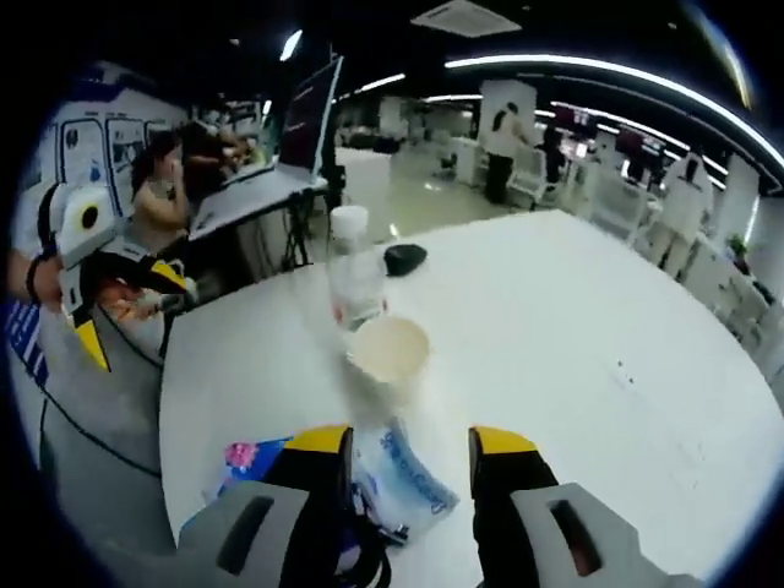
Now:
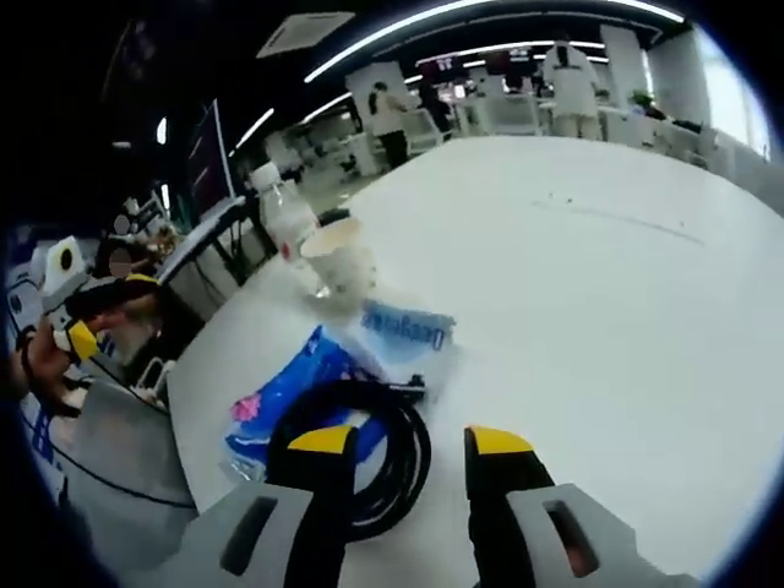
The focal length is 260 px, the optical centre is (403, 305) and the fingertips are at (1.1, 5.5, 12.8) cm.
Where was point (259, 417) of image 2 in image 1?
[251, 469]
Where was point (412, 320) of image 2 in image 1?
[425, 481]
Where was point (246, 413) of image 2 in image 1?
[240, 460]
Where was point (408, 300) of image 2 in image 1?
[430, 450]
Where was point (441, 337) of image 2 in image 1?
[442, 507]
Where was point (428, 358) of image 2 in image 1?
[422, 512]
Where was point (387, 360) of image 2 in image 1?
[389, 494]
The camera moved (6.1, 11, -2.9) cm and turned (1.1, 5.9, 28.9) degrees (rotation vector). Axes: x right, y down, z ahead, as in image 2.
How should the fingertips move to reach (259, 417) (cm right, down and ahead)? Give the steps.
Same point in image 1: (251, 469)
Lens distortion: too large to triangulate
Estimated depth ≈ 18.0 cm
Right of the camera ≈ -12.2 cm
Down from the camera ≈ 9.4 cm
Offset = (right, down, depth) − fingertips = (-12.2, 9.4, 18.0) − (1.1, 5.5, 12.8) = (-13.3, 3.9, 5.2) cm
If I closed now, would that point be between the fingertips? no
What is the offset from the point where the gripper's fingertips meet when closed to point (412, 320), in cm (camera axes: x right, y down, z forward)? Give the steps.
Same point in image 1: (425, 481)
Lens distortion: too large to triangulate
Estimated depth ≈ 20.3 cm
Right of the camera = (x − centre x) × depth / focal length = (412 − 403) × 20.3 / 260 = 0.7 cm
Down from the camera = (y − centre y) × depth / focal length = (320 − 305) × 20.3 / 260 = 1.2 cm
Offset = (right, down, depth) − fingertips = (0.7, 1.2, 20.3) − (1.1, 5.5, 12.8) = (-0.4, -4.3, 7.5) cm
If I closed now, would that point be between the fingertips? no
